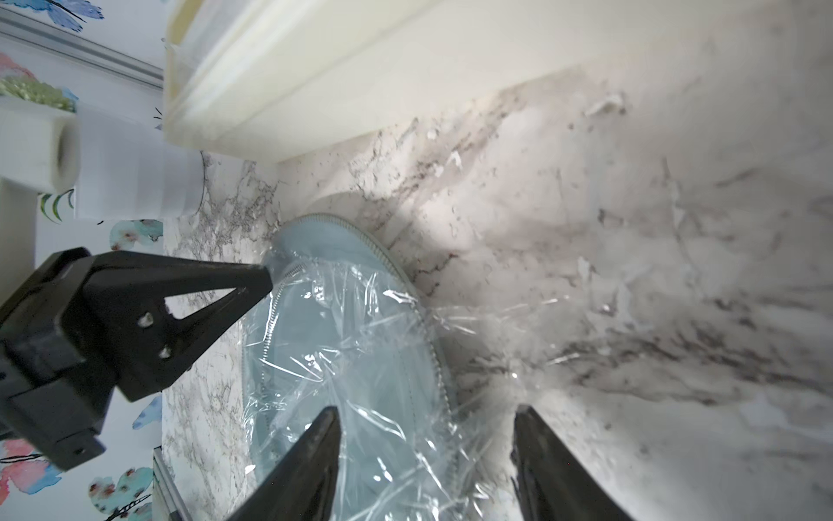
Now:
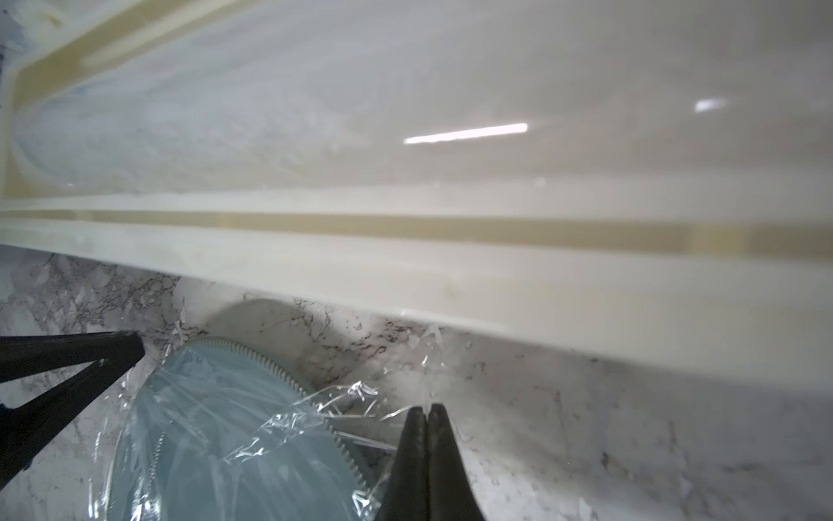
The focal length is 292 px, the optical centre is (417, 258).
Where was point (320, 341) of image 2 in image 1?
[371, 198]
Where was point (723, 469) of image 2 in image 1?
[717, 186]
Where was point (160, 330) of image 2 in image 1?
[266, 232]
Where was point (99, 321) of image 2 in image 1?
[229, 240]
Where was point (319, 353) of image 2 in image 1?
[370, 208]
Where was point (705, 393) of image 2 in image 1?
[699, 119]
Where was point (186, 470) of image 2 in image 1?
[285, 317]
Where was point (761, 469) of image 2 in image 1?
[757, 173]
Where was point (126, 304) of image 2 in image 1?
[244, 221]
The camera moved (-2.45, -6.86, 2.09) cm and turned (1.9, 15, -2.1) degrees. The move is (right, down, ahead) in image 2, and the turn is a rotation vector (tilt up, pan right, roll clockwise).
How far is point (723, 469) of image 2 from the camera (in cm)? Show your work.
Match in image 1: (717, 186)
Lens distortion: small, but non-square pixels can throw off triangulation
Depth ≈ 8.2 cm
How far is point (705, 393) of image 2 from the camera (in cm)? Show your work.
Match in image 1: (699, 119)
Lens distortion: small, but non-square pixels can throw off triangulation
Depth ≈ 8.4 cm
